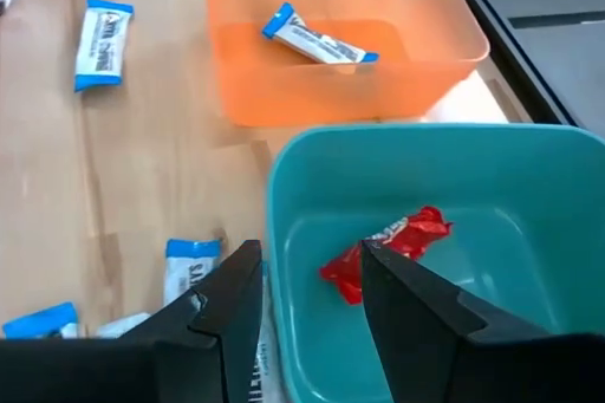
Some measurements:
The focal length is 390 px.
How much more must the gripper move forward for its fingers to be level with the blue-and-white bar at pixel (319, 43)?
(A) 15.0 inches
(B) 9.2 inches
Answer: B
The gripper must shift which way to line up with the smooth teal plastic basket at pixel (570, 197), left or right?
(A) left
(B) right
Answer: B
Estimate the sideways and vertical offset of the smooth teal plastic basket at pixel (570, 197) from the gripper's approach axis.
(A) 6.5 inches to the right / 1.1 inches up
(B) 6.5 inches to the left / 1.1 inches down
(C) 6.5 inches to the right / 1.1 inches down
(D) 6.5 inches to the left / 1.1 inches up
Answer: C
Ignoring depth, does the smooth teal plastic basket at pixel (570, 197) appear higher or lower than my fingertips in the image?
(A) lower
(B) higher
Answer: B
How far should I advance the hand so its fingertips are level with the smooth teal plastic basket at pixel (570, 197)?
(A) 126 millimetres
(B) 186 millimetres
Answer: A
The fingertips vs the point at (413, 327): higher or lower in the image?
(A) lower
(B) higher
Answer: B
